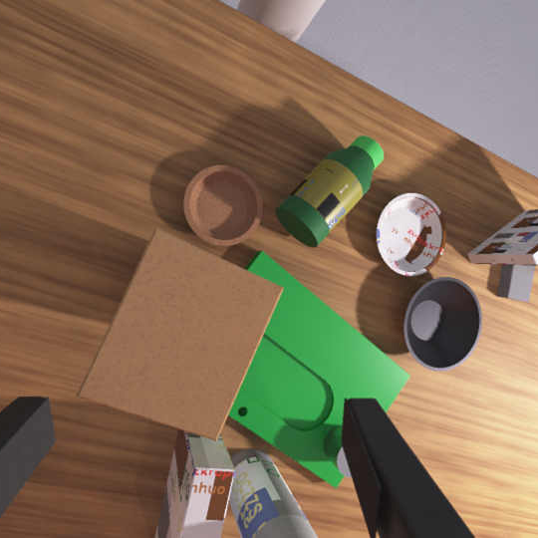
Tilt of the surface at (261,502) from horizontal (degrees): 90
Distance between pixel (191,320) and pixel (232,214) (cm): 19.3
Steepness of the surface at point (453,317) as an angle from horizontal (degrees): 41
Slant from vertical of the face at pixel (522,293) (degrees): 90
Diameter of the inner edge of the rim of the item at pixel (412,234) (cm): 7.1
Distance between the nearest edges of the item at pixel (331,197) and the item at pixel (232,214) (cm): 1.1
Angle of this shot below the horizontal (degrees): 72
